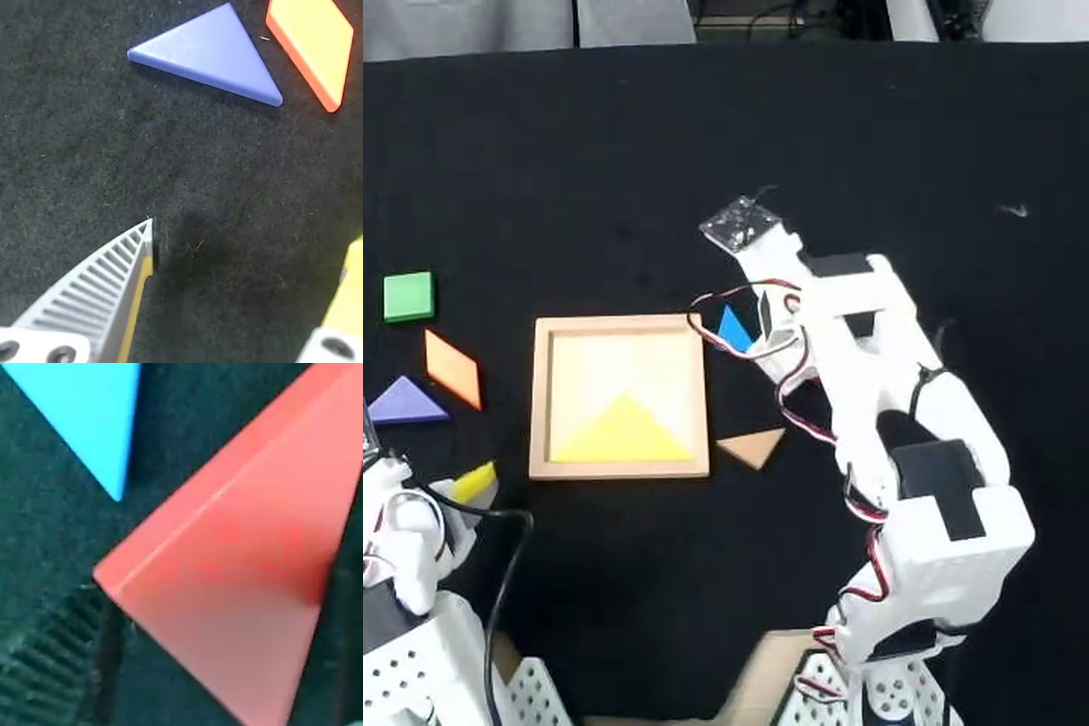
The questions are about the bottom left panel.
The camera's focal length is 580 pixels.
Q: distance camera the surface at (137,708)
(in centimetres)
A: I'd estimate 14.0 centimetres.
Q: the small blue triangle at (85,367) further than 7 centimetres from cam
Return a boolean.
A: true
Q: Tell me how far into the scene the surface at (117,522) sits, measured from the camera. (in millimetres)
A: 119 millimetres from the camera.
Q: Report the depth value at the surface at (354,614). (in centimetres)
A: I'd estimate 10.5 centimetres.
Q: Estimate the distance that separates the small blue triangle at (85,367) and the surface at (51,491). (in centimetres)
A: That's roughly 2.9 centimetres.
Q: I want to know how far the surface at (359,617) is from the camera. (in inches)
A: 4.1 inches, roughly.
